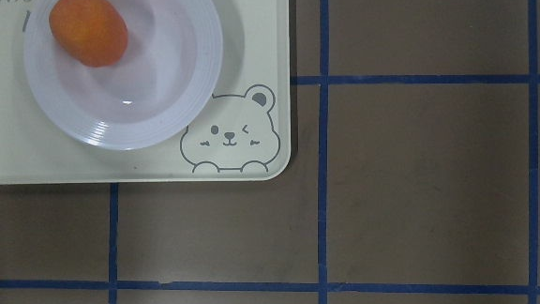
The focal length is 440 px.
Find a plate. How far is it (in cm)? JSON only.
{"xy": [129, 104], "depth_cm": 50.4}
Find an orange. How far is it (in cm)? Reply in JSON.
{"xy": [88, 26], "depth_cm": 43.6}
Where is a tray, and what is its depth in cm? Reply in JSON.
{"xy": [248, 101], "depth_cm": 50.2}
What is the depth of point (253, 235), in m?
0.504
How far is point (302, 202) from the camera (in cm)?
50.2
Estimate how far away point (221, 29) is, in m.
0.500
